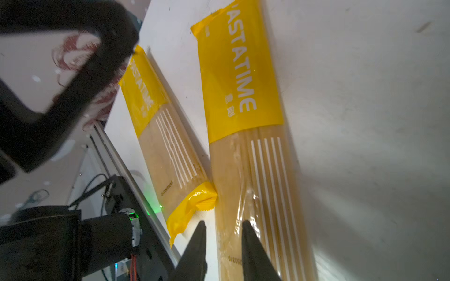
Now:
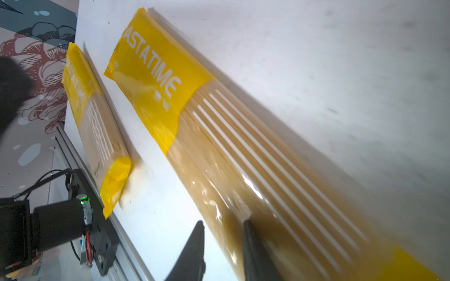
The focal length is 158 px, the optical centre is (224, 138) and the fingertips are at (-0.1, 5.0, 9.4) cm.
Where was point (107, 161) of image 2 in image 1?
[187, 184]
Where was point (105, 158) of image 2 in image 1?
[184, 179]
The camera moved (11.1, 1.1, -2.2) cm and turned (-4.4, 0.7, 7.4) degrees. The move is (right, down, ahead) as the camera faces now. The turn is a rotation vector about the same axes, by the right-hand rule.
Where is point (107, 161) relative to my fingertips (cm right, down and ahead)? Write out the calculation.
Same point in image 1: (187, 184)
Lens distortion: small
With the camera's turn undone = (187, 184) rotated by (4.4, -0.7, -7.4) degrees = (191, 176)
Disparity in x = 191 − 107 = 84 px
Pixels from centre = 191 − 224 = -33 px
Depth = (focal length × move right − pixels from centre × move ahead) ÷ disparity = (158 × 11.1 − (-33) × (-2.2)) ÷ 84 = (1753.8 − 72.6) ÷ 84 = 1681.2 ÷ 84 = 20.0 cm
Right of the camera = (x − centre x) × depth ÷ focal length = (107 − 224) × 20.0 ÷ 158 = -14.8 cm
Down from the camera = (y − centre y) × depth ÷ focal length = (161 − 138) × 20.0 ÷ 158 = 2.9 cm
From the fingertips = (right, down, depth) − fingertips = (-14.8, 2.9, 20.0) − (-0.1, 5.0, 9.4) = (-14.7, -2.1, 10.6) cm
Would closing now pinch that exact spot? no
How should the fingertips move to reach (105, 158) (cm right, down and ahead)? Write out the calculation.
Same point in image 1: (184, 179)
Lens distortion: small
With the camera's turn undone = (184, 179) rotated by (4.4, -0.7, -7.4) degrees = (187, 171)
Disparity in x = 187 − 105 = 82 px
Pixels from centre = 187 − 224 = -37 px
Depth = (focal length × move right − pixels from centre × move ahead) ÷ disparity = (158 × 11.1 − (-37) × (-2.2)) ÷ 82 = (1753.8 − 81.4) ÷ 82 = 1672.4 ÷ 82 = 20.4 cm
Right of the camera = (x − centre x) × depth ÷ focal length = (105 − 224) × 20.4 ÷ 158 = -15.4 cm
Down from the camera = (y − centre y) × depth ÷ focal length = (158 − 138) × 20.4 ÷ 158 = 2.6 cm
From the fingertips = (right, down, depth) − fingertips = (-15.4, 2.6, 20.4) − (-0.1, 5.0, 9.4) = (-15.3, -2.4, 11.0) cm
Would closing now pinch that exact spot? no
